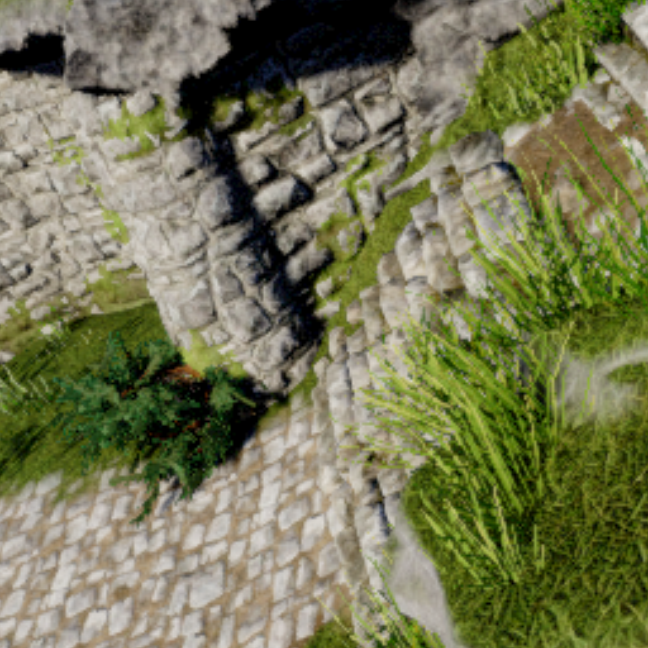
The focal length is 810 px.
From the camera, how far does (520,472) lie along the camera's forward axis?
3.40m

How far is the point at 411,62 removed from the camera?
9932 mm

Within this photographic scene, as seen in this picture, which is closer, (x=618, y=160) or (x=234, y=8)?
(x=618, y=160)

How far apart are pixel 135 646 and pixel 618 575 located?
7.08 metres

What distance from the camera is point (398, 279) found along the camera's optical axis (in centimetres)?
917

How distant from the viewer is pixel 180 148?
9638mm

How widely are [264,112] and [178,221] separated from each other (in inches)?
58.8

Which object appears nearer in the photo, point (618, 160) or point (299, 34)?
point (618, 160)

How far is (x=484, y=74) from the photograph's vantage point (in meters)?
9.70

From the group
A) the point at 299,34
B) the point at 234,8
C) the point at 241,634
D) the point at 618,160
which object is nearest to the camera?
the point at 618,160

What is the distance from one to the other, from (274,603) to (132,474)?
369 centimetres

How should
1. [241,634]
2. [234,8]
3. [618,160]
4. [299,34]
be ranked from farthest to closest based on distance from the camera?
[299,34] > [234,8] > [241,634] > [618,160]

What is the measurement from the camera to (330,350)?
32.6 ft

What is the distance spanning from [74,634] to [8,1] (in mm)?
8047

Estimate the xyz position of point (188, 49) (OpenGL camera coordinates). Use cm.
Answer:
(-115, 250, -918)

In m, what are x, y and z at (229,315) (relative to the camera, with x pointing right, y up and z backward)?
(-0.99, 0.00, -10.03)

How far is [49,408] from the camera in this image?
525 inches

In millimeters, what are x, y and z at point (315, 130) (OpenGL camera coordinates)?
(28, 2025, -9990)

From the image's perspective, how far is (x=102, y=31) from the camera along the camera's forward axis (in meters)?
9.19

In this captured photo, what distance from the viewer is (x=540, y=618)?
2.48 meters

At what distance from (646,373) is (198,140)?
7424 mm

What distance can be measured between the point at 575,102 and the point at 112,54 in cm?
453

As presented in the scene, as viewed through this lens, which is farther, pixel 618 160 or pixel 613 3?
pixel 613 3
